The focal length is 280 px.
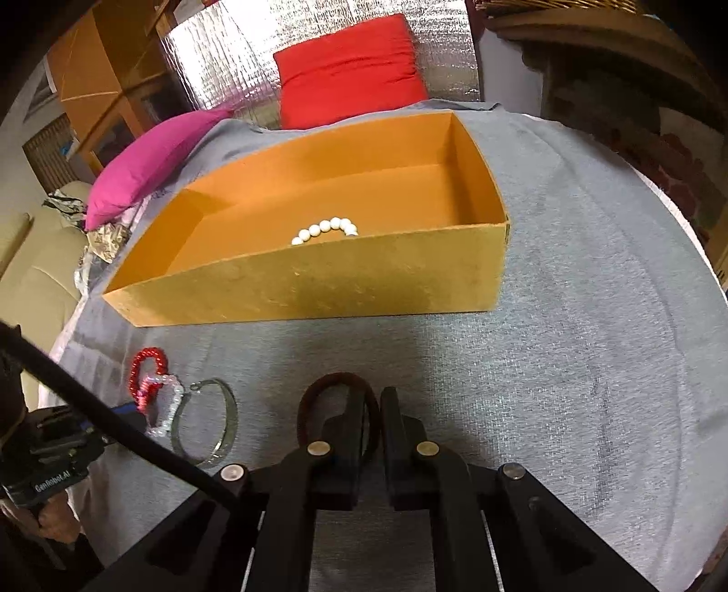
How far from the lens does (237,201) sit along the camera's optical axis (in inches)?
12.82

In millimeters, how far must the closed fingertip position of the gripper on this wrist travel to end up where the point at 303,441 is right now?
43

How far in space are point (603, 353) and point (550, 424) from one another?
0.06 m

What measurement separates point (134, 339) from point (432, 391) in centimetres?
32.0

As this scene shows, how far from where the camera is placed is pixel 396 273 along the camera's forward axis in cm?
13.5

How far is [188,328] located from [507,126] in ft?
1.56

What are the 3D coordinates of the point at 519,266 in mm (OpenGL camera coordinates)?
(102, 37, -168)

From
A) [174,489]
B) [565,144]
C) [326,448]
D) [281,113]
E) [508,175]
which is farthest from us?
[281,113]

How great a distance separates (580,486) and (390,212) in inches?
9.32

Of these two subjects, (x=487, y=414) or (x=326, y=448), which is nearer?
(x=326, y=448)

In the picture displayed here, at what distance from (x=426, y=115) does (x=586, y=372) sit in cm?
25.8

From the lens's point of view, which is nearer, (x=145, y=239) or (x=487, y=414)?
(x=487, y=414)

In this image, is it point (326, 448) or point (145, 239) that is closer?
point (326, 448)

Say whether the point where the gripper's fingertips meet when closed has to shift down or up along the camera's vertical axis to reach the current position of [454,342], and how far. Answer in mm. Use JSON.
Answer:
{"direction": "up", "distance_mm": 25}

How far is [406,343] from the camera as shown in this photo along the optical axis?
0.512 ft

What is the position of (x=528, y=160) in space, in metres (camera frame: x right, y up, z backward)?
(0.177, 0.178, -0.235)

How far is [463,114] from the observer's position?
37.6 cm

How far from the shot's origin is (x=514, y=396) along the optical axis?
0.12 m

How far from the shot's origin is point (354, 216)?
23.6 centimetres

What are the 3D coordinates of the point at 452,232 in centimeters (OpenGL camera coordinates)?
(3.5, 3.7, -10.9)

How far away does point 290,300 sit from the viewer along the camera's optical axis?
0.16m

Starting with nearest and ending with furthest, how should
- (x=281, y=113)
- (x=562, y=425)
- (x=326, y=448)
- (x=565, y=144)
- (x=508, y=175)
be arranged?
(x=326, y=448) → (x=562, y=425) → (x=508, y=175) → (x=565, y=144) → (x=281, y=113)

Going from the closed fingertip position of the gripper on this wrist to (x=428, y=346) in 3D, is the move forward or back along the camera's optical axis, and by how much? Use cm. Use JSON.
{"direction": "forward", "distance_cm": 2.3}

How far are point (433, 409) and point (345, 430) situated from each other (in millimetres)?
57

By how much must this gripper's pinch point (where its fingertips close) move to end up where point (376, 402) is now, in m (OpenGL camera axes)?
(0.003, -0.005, -0.008)

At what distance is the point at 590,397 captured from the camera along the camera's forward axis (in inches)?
4.33

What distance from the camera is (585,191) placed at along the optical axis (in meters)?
0.19
